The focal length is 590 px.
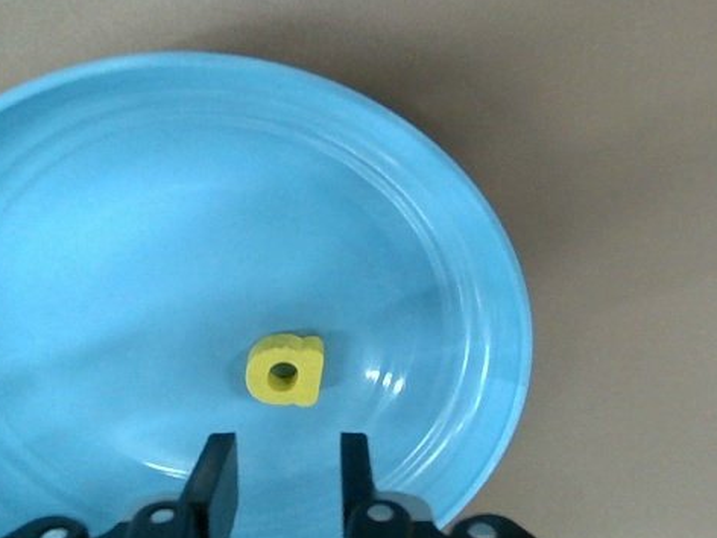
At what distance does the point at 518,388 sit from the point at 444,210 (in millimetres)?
62

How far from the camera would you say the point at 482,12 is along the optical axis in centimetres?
16.3

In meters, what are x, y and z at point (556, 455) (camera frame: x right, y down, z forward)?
(0.078, 0.073, 0.239)

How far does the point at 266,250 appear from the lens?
0.179 m

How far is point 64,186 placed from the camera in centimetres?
16.3

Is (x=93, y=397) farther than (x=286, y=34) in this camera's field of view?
Yes

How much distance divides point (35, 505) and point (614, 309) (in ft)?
0.696

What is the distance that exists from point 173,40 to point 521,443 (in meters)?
0.189

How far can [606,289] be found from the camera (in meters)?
0.208

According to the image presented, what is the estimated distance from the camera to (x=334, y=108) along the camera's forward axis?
14.6 centimetres

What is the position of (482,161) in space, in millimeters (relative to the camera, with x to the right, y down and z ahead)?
(38, -33, 181)

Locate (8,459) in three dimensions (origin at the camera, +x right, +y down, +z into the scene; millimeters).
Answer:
(-118, 64, 193)

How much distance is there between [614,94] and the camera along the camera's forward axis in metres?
0.178

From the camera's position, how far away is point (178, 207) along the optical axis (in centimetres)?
16.9

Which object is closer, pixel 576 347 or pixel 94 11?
pixel 94 11

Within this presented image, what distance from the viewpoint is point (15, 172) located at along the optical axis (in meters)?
0.155

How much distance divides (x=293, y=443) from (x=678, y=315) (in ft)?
0.472

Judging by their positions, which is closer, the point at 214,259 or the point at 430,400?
the point at 214,259

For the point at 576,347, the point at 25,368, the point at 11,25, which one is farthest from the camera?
the point at 576,347

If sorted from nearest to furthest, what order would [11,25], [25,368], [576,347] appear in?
[11,25] → [25,368] → [576,347]

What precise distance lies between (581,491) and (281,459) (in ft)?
0.416

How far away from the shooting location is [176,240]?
17.4cm

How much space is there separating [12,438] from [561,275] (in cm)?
19.3
